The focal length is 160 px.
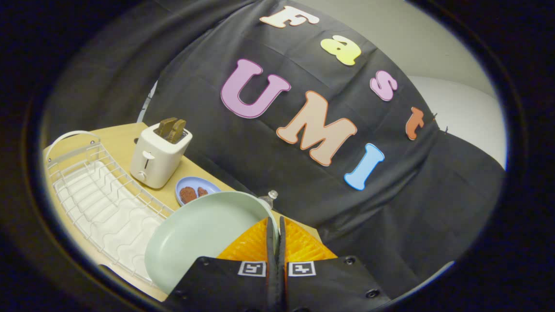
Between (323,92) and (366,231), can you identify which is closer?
(323,92)

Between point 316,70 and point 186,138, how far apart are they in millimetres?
727

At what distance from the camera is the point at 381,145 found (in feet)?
2.642

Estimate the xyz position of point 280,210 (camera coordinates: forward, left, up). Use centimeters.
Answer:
(85.8, -1.6, -35.7)

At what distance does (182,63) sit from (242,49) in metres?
0.371

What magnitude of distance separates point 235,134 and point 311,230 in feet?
2.381

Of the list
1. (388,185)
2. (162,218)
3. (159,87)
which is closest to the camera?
(162,218)

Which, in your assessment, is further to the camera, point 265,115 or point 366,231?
point 366,231

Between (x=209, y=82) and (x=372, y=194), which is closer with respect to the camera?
(x=209, y=82)

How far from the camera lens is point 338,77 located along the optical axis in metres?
0.719

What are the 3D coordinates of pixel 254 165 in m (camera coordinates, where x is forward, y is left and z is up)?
(0.808, 0.117, -0.058)

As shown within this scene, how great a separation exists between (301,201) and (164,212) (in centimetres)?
69.6

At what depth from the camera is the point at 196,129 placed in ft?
2.463

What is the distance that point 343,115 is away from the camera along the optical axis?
0.766 m

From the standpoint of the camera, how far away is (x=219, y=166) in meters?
0.804

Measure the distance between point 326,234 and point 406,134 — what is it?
946 mm

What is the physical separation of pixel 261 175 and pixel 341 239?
30.81 inches

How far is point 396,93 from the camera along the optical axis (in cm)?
74.6

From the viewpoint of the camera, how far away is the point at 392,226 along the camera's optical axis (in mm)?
748

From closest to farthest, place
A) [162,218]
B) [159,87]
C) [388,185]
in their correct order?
[162,218], [159,87], [388,185]

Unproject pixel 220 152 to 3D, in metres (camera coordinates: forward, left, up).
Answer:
(0.787, 0.294, 0.022)

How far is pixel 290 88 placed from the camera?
72.5 cm

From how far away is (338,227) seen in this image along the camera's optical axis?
2.862 ft
